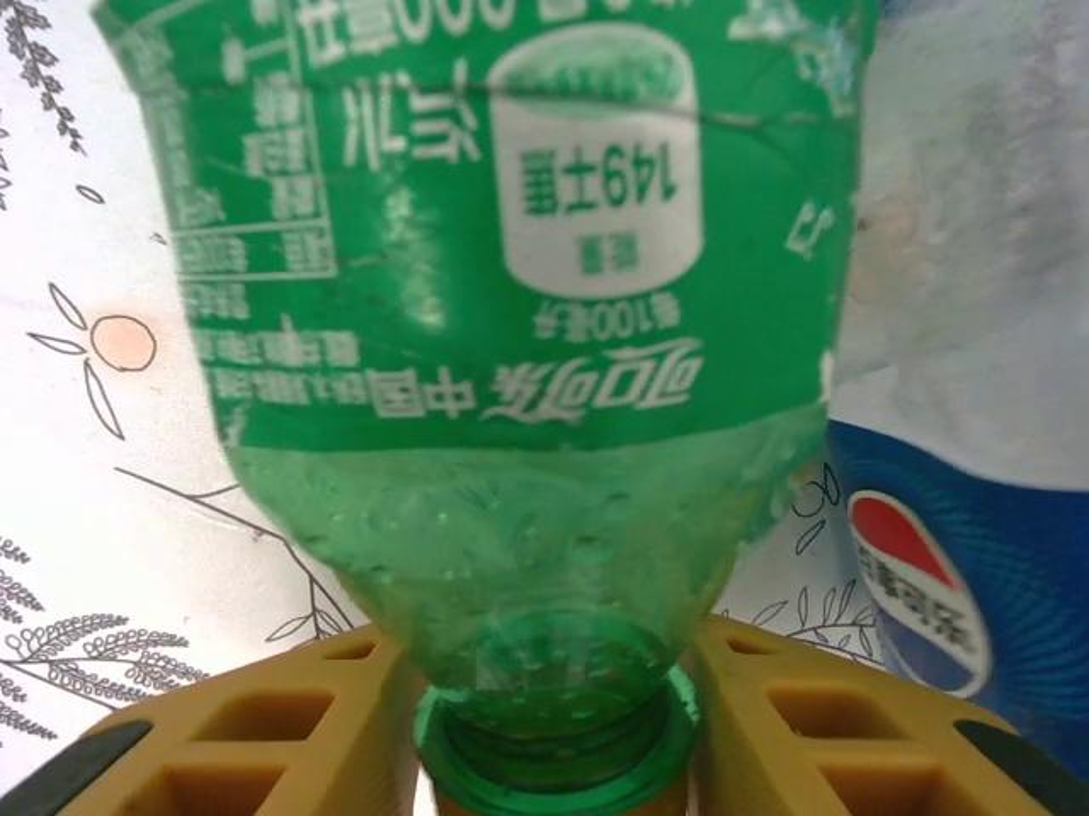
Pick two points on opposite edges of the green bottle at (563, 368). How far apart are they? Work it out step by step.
Actual size ≈ 5.6 cm
Edge pixels: (203, 368), (829, 368)
Size in pixels = 829 − 203 = 626 px
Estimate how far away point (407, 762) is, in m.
0.08
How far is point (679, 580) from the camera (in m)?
0.06
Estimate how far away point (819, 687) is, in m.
0.07
